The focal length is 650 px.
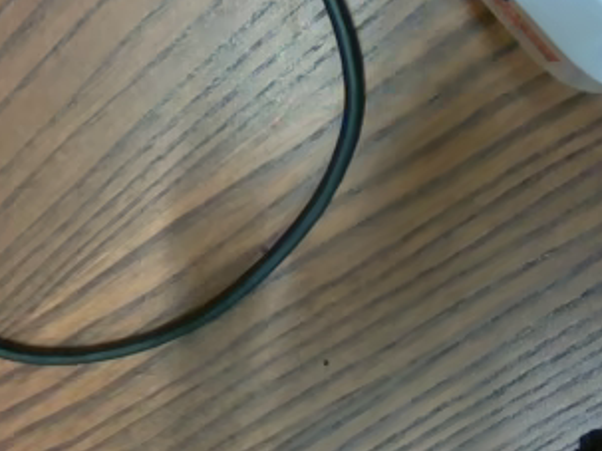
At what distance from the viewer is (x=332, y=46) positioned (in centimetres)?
16.1

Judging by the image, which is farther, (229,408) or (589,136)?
(229,408)

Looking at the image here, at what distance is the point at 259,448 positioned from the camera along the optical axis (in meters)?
0.188

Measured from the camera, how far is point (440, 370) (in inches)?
6.95

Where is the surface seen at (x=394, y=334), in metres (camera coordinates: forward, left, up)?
(0.176, -0.025, -0.029)

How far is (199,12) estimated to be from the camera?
0.163 metres

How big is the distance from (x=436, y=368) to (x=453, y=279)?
2.6 centimetres

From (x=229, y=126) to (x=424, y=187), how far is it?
53 mm

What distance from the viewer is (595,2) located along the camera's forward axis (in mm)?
101

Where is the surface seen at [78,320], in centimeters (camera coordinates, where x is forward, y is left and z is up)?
(18.6, 6.6, -2.8)

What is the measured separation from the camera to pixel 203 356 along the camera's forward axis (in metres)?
0.184

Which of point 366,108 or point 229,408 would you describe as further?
point 229,408

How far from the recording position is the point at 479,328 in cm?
17.3

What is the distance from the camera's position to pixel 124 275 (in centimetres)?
18.1

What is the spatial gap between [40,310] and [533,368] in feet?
0.458

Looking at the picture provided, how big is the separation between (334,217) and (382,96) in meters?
0.033

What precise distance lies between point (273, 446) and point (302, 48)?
0.367 ft

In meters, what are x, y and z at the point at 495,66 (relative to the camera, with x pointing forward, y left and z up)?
(0.158, -0.047, 0.038)

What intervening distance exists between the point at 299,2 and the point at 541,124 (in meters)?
0.066

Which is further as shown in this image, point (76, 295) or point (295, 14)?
point (76, 295)

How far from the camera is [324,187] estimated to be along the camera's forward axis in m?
0.168
